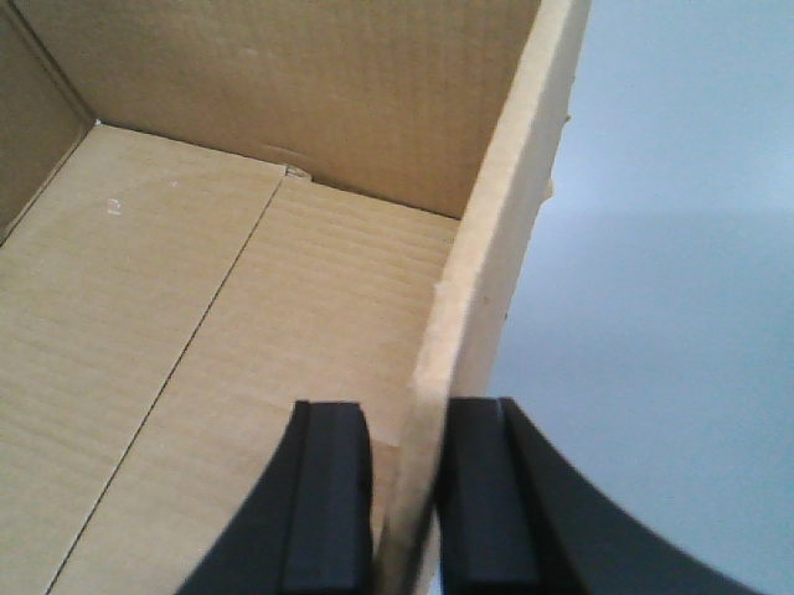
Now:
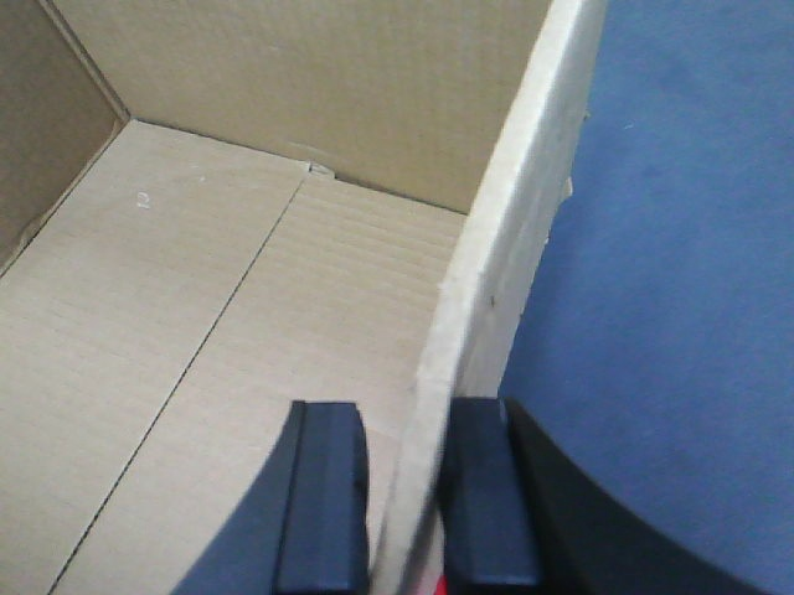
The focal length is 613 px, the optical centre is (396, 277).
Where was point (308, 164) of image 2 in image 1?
[284, 167]
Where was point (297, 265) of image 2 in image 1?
[275, 275]
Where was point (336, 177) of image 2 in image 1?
[313, 180]
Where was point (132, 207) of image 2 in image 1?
[98, 219]
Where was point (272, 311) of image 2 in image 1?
[251, 323]
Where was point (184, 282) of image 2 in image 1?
[157, 295]
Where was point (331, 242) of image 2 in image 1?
[310, 249]
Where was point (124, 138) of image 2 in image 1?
[90, 142]
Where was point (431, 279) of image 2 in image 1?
[412, 281]
